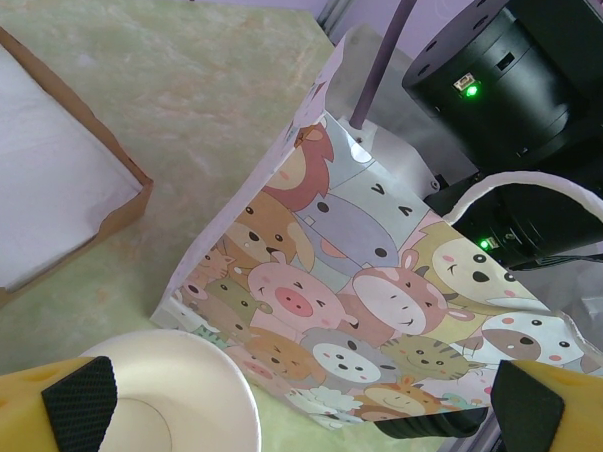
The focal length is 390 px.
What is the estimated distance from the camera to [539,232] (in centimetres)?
18.6

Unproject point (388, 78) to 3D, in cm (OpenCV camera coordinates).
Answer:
(5.2, -8.7, 23.3)

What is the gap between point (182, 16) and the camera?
1.895 ft

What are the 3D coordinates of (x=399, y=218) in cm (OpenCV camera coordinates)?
(4.3, -0.3, 17.4)

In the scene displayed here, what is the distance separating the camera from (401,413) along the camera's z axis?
11.82 inches

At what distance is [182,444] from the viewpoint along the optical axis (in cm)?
22.5

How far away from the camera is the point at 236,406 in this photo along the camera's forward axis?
176mm

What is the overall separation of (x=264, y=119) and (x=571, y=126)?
0.448 meters

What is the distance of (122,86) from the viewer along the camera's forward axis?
462 millimetres

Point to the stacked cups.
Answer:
[167,391]

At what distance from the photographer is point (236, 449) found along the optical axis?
17.6 centimetres

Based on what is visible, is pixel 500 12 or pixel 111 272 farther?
pixel 111 272

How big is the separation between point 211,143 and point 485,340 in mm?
387

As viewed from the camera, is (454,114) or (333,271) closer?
(454,114)

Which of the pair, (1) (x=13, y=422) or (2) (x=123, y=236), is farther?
(2) (x=123, y=236)

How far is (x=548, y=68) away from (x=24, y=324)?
1.230 feet

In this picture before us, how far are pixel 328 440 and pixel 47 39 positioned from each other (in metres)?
0.531

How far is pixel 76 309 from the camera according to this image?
328mm
